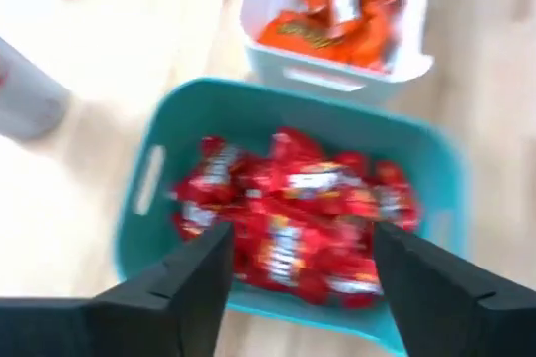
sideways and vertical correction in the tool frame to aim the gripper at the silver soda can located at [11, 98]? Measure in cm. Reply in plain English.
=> The in-plane displacement from the gripper axis to the silver soda can located at [11, 98] amounts to 20 centimeters left and 3 centimeters up.
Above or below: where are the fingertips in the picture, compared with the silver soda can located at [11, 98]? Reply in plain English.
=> In the picture, the fingertips are below the silver soda can located at [11, 98].
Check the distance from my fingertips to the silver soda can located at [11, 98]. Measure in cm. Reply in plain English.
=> The straight-line distance between the gripper tips and the silver soda can located at [11, 98] is 25 centimeters.
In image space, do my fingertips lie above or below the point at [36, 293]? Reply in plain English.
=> The fingertips appear above the point at [36, 293] in the photo.
